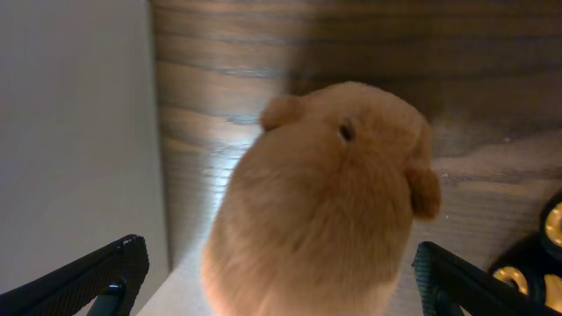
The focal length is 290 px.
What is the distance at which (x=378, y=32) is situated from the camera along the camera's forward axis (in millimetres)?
132

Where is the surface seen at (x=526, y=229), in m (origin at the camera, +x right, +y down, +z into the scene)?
(0.126, 0.037, 0.144)

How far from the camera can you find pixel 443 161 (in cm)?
14.3

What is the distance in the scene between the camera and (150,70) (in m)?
0.161

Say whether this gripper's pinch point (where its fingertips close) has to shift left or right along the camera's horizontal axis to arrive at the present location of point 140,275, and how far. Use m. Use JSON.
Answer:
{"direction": "left", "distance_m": 0.046}

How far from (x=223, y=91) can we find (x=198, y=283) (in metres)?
0.142

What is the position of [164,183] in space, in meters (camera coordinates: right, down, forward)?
(-0.075, 0.018, 0.188)

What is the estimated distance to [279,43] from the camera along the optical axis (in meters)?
0.144

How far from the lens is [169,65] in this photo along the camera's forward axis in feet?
0.529

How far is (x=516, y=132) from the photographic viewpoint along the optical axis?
0.131 meters

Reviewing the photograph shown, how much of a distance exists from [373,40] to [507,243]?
0.126 meters

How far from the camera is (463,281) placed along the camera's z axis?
7.2cm

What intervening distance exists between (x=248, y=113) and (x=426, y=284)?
4.51 inches

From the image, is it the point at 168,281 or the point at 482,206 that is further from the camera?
the point at 168,281

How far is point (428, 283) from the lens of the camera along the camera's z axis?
3.46 inches

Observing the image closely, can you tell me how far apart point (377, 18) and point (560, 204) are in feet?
0.404

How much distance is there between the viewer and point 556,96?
12.4 cm

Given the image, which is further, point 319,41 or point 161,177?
point 161,177

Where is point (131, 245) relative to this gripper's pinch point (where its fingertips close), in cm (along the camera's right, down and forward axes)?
(-4.6, -0.7, -0.6)

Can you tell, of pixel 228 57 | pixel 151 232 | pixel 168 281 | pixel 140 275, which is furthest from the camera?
pixel 168 281

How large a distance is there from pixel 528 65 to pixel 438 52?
0.121 ft

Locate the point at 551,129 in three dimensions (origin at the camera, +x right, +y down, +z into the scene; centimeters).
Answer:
(12.4, -1.2, 12.8)

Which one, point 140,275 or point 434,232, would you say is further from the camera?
point 434,232

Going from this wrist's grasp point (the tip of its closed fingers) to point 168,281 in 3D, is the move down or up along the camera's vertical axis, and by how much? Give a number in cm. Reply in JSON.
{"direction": "down", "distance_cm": 6.0}

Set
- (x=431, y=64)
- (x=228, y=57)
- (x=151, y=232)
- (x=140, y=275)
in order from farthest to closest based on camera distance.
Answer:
1. (x=151, y=232)
2. (x=228, y=57)
3. (x=431, y=64)
4. (x=140, y=275)

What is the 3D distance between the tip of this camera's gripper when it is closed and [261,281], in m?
0.009
